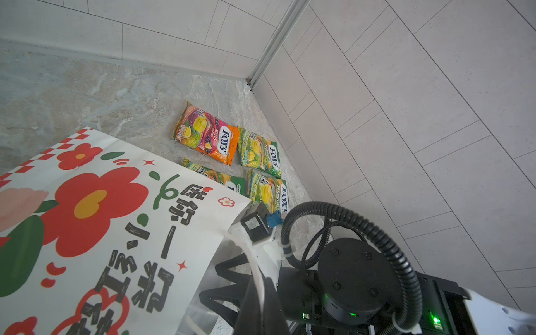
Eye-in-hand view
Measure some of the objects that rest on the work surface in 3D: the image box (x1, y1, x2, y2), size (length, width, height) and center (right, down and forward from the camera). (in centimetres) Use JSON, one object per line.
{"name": "orange candy packet", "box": [173, 102, 240, 165], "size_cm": [17.2, 11.2, 2.5], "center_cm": [-16.3, -8.4, 52.3]}

